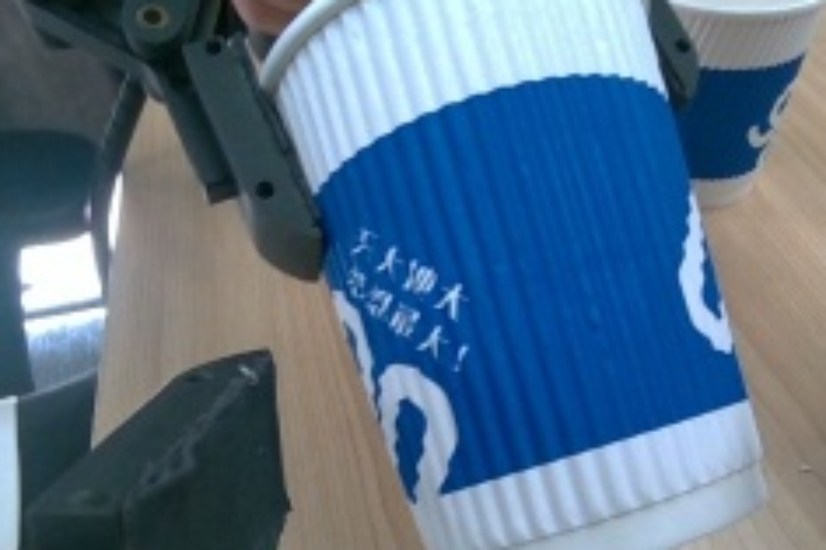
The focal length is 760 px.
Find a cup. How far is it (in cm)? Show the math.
Pixel: (463, 75)
Edges: (340, 311), (690, 197)
Size in the image = sqrt((690 - 340)**2 + (311 - 197)**2) = 368 px
Real size ~ 5.7 cm
Distance from the camera = focal length * real size / size in the image = 760 * 5.7 / 368 = 11.8 cm
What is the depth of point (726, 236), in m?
0.320
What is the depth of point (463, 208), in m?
0.108
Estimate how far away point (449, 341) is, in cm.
10.9
